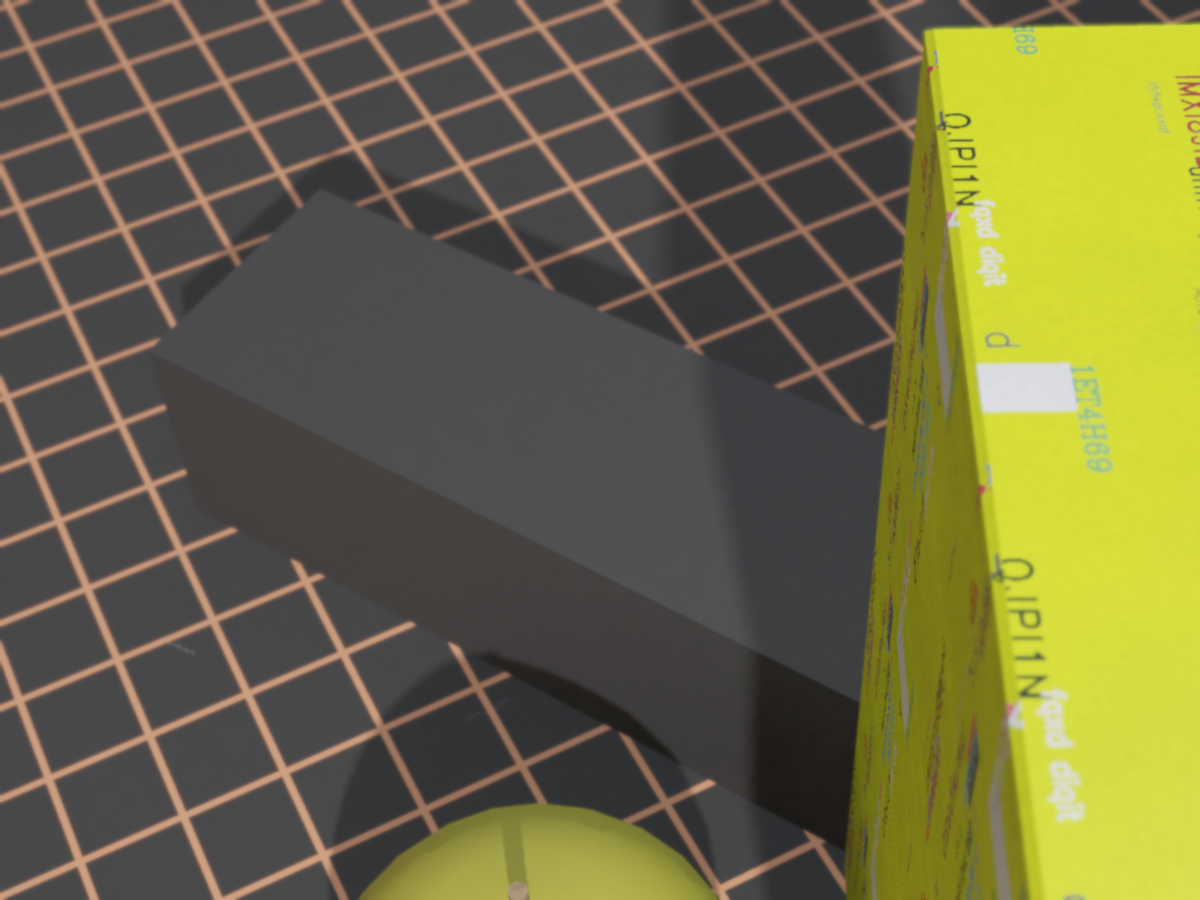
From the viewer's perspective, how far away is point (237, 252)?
42.0 centimetres

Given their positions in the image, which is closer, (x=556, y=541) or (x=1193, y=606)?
(x=1193, y=606)

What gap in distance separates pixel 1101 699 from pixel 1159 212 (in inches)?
2.06

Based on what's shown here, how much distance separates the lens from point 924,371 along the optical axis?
0.197 metres

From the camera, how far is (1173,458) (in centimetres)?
15.7

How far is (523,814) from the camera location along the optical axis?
0.273m

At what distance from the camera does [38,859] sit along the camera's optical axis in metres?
0.327

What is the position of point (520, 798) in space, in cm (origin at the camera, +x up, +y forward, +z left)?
(-5.7, 33.1, 1.3)

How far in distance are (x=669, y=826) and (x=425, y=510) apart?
0.213 feet

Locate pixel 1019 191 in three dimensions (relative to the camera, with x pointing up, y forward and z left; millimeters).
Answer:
(23, 178, -37)

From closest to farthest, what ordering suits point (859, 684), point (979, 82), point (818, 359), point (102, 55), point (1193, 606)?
point (1193, 606) < point (979, 82) < point (859, 684) < point (818, 359) < point (102, 55)

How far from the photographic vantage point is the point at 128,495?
1.239 feet

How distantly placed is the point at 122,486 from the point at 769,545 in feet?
0.447

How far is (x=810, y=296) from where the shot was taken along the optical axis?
404mm

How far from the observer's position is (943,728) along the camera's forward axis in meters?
0.183

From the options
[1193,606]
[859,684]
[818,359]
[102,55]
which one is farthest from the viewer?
[102,55]

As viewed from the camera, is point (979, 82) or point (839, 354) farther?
point (839, 354)

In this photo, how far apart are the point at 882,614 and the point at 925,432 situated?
0.054m

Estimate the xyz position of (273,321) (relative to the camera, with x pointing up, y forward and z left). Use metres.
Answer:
(0.022, 0.345, 0.056)

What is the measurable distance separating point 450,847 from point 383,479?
77mm

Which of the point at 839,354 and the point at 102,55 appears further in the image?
the point at 102,55

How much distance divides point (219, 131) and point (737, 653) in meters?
0.207

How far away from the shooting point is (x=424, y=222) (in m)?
0.423
